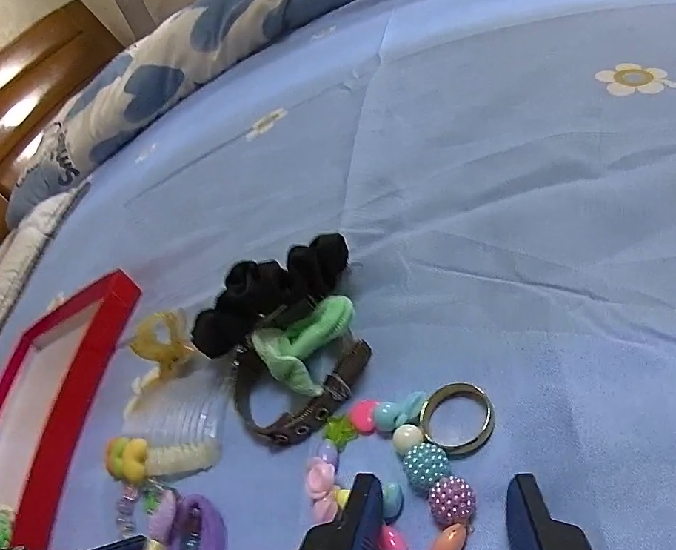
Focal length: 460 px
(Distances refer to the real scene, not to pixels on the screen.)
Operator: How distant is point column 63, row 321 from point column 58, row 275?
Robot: Straight line: 20.9 cm.
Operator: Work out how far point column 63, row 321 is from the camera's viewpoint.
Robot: Depth: 39.6 cm.
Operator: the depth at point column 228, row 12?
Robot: Roughly 77.6 cm.
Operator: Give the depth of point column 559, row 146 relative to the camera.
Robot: The camera is 20.6 cm from point column 559, row 146.
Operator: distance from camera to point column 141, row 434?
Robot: Estimated at 21.7 cm.
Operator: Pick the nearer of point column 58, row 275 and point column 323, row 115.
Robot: Point column 323, row 115 is nearer.
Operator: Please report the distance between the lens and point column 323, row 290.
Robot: 18.4 cm from the camera.
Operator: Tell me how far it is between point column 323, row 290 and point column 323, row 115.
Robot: Around 24.3 cm.
